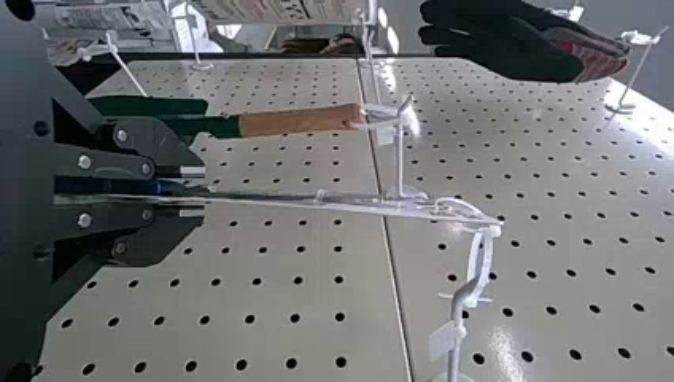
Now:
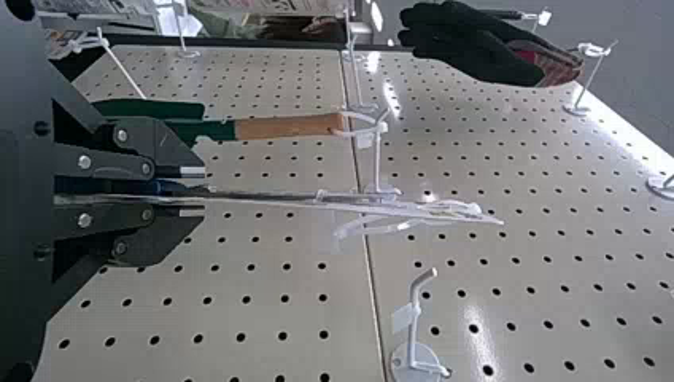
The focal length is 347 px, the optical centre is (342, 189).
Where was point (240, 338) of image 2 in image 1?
[241, 366]
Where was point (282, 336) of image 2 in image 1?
[290, 364]
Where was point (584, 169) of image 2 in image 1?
[640, 169]
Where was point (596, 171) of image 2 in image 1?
[656, 170]
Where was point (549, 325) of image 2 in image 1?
[625, 354]
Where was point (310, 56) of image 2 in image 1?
[326, 65]
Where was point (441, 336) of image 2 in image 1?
[486, 366]
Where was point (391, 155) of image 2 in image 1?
[415, 158]
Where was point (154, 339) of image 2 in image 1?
[141, 366]
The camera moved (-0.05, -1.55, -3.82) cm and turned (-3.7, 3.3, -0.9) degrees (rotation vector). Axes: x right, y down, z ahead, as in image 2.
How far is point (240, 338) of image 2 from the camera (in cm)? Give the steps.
Match in image 1: (241, 366)
Lens distortion: small
With the camera's turn undone = (241, 366) rotated by (3.7, -3.3, 0.9) degrees = (220, 340)
Shift in x = 220 - 240 = -20 px
Pixels from centre = 220 - 342 = -122 px
Depth = (focal length * move right - pixels from centre * move ahead) / shift = (347 * (-0.05) - (-122) * (-3.82)) / (-20) = (-17.35 - 466.04) / (-20) = -483.39 / (-20) = 24.2 cm
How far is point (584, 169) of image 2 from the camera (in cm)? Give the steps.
Match in image 1: (640, 169)
Lens distortion: small
With the camera's turn undone = (640, 169) rotated by (3.7, -3.3, 0.9) degrees = (609, 152)
Shift in x = 609 - 584 = 25 px
Pixels from centre = 609 - 342 = 267 px
Depth = (focal length * move right - pixels from centre * move ahead) / shift = (347 * (-0.05) - 267 * (-3.82)) / 25 = (-17.35 - (-1019.94)) / 25 = 1002.59 / 25 = 40.1 cm
